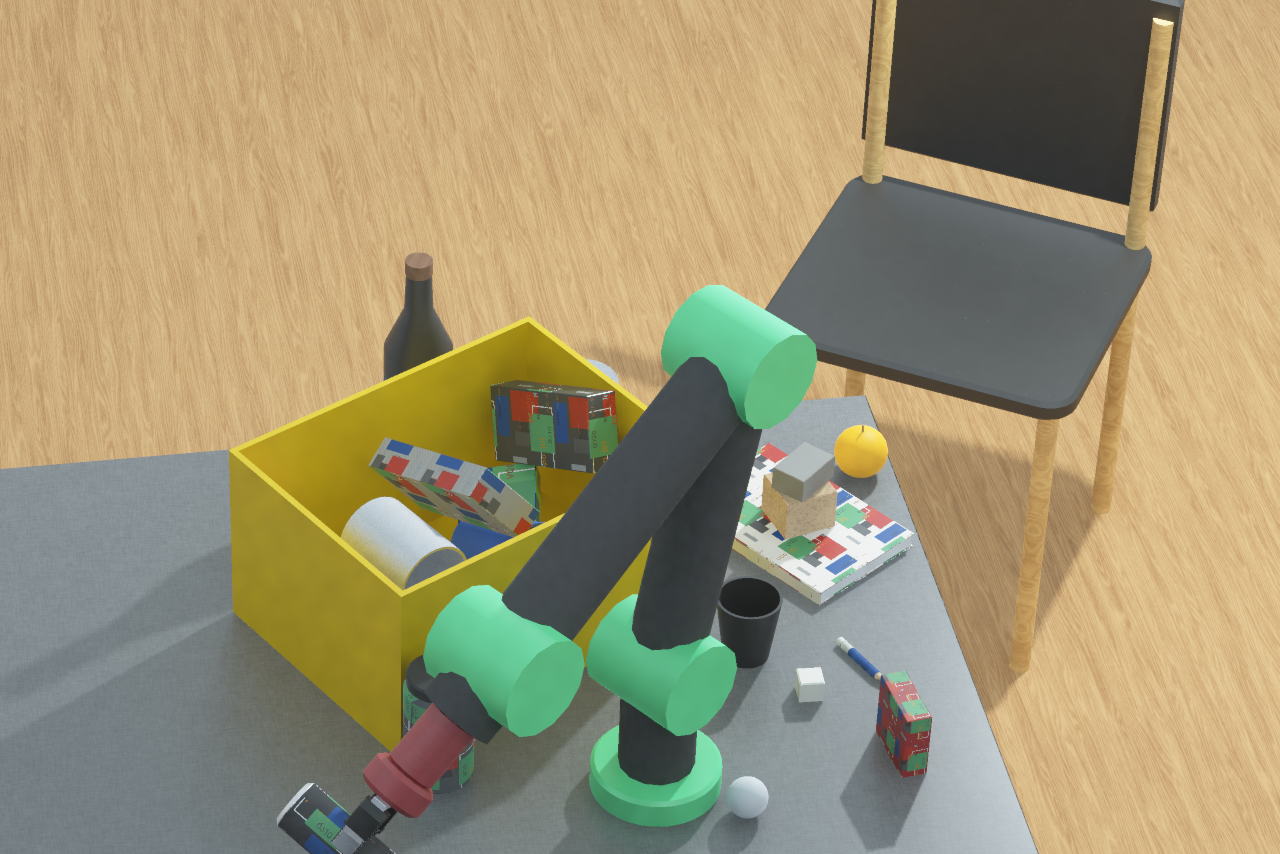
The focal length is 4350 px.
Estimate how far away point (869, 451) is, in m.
4.868
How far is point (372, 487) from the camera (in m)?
4.715
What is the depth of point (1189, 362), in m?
6.495
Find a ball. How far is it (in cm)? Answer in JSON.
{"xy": [747, 797], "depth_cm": 442.1}
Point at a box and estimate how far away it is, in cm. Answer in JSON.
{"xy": [903, 724], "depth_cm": 447.0}
